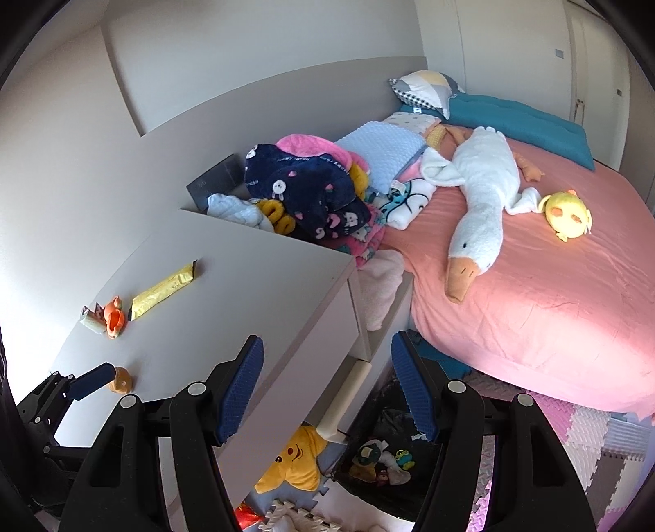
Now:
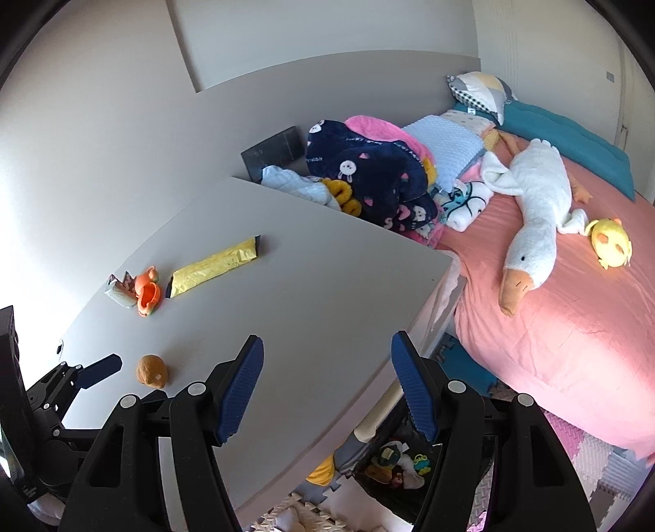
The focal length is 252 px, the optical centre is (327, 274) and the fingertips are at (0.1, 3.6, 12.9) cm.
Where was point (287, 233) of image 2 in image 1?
[219, 255]
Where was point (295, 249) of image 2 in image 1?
[224, 268]
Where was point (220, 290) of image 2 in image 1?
[169, 311]
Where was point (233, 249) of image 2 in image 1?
[175, 273]
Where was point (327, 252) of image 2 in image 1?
[248, 268]
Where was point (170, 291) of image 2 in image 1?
[131, 315]
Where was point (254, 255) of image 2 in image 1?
[191, 277]
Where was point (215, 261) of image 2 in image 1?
[163, 285]
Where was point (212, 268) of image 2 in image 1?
[160, 291]
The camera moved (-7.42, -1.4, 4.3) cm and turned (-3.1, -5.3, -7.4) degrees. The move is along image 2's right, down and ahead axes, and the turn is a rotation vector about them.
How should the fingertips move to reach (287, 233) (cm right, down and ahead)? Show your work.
Same point in image 1: (219, 255)
Lens distortion: too large to triangulate
Depth by eye ≈ 33.3 cm
Right of the camera ≈ -5.4 cm
Down from the camera ≈ -5.6 cm
From the fingertips = (right, down, depth) - fingertips = (-5.4, -5.6, 33.3) - (0.1, 3.6, 12.9) = (-5.5, -9.2, 20.4) cm
Is that point where the fingertips would close? no
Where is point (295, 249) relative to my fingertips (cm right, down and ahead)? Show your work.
Same point in image 1: (224, 268)
Lens distortion: too large to triangulate
Depth by eye ≈ 30.9 cm
Right of the camera = (x - centre x) × depth / focal length = (295 - 327) × 30.9 / 252 = -3.9 cm
Down from the camera = (y - centre y) × depth / focal length = (249 - 274) × 30.9 / 252 = -3.1 cm
From the fingertips = (right, down, depth) - fingertips = (-3.9, -3.1, 30.9) - (0.1, 3.6, 12.9) = (-4.0, -6.7, 18.0) cm
Is that point where the fingertips would close? no
